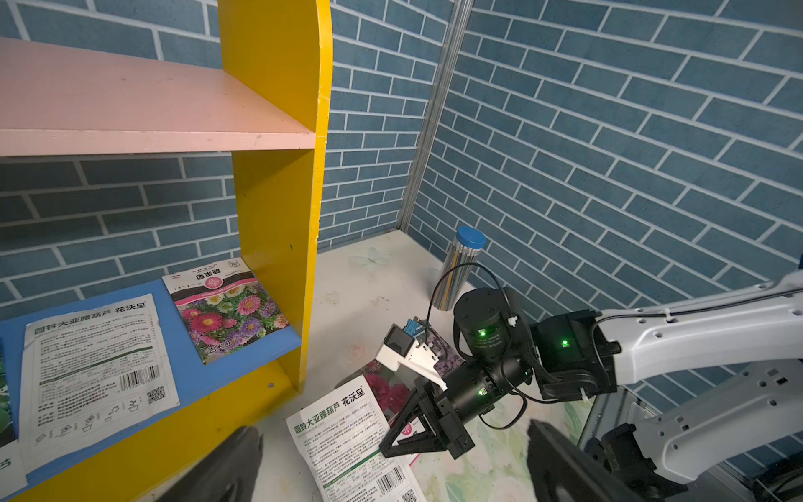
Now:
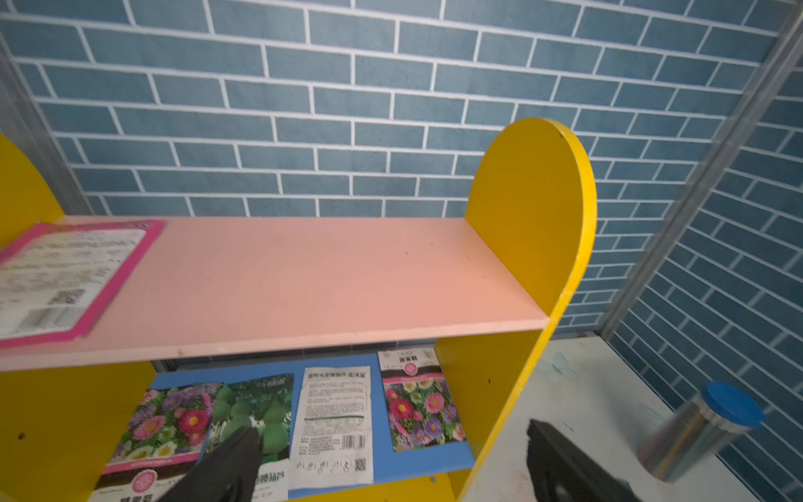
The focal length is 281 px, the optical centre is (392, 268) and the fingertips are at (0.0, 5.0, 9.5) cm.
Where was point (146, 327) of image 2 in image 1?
out of view
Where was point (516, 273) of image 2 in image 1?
[280, 104]
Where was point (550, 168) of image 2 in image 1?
out of view
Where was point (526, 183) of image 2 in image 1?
out of view
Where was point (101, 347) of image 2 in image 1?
out of view
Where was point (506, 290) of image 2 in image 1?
[267, 114]
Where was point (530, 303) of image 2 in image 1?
[294, 124]
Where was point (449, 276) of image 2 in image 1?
[194, 103]
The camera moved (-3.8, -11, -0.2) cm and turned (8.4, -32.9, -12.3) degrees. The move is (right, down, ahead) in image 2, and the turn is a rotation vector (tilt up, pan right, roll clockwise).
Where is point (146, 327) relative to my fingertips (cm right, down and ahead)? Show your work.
In image 1: out of view, so can't triangulate
Depth by eye ~ 20.6 cm
Right of the camera ~ -18.0 cm
Down from the camera ~ 4.0 cm
From the fingertips = (right, down, depth) - fingertips = (-18.0, 4.0, 20.6) - (0.0, 5.0, 9.5) = (-18.0, -1.0, 11.1) cm
Between the fingers? no
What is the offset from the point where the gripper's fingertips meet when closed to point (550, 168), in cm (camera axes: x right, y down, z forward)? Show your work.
In image 1: out of view, so can't triangulate
Depth by eye ~ 24.5 cm
Right of the camera ~ 13.8 cm
Down from the camera ~ -8.2 cm
From the fingertips = (right, down, depth) - fingertips = (13.8, -8.2, 24.5) - (0.0, 5.0, 9.5) = (13.8, -13.2, 15.0) cm
Between the fingers? no
